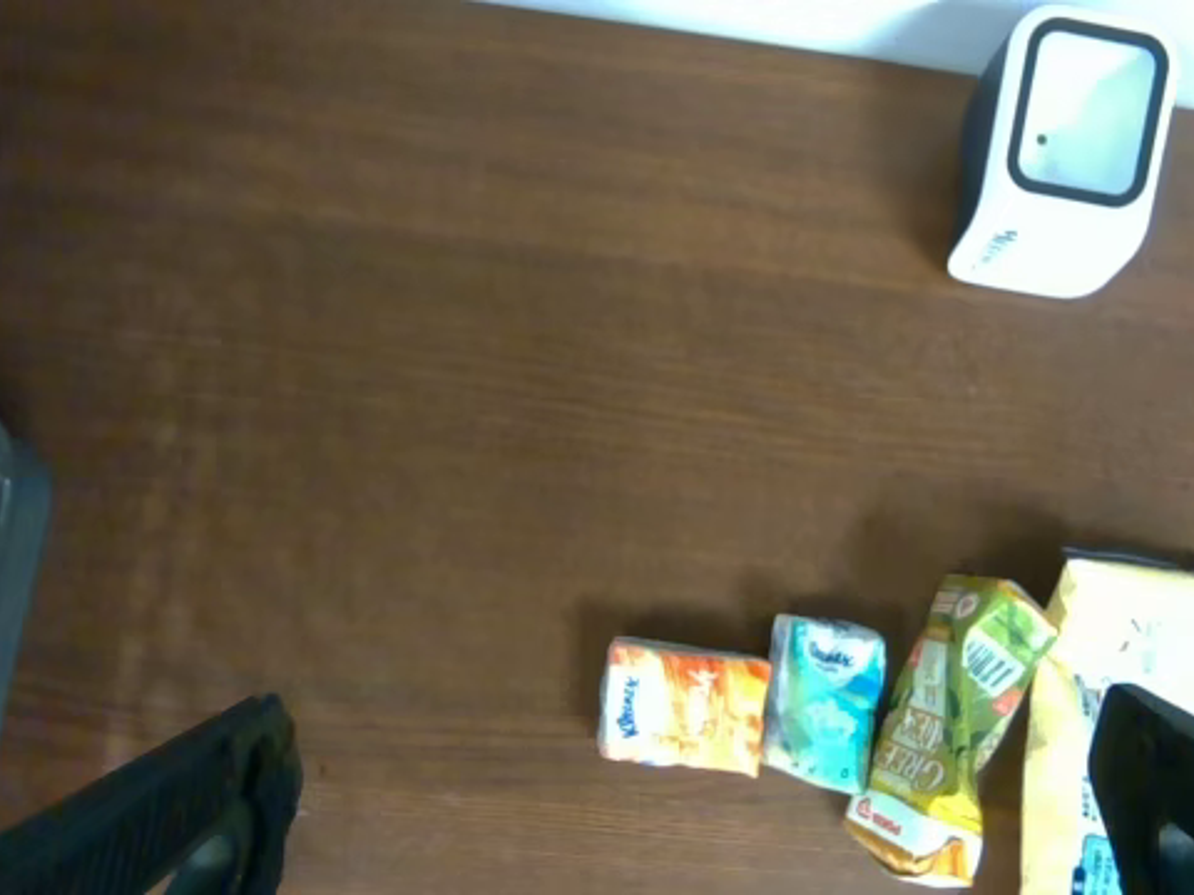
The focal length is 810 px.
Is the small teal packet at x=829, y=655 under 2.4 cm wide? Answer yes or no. no
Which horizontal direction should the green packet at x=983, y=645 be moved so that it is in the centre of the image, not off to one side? left
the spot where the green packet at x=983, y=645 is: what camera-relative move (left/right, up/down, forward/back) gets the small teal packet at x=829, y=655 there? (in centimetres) 6.6 cm right, then 0.9 cm up, then 1.7 cm back
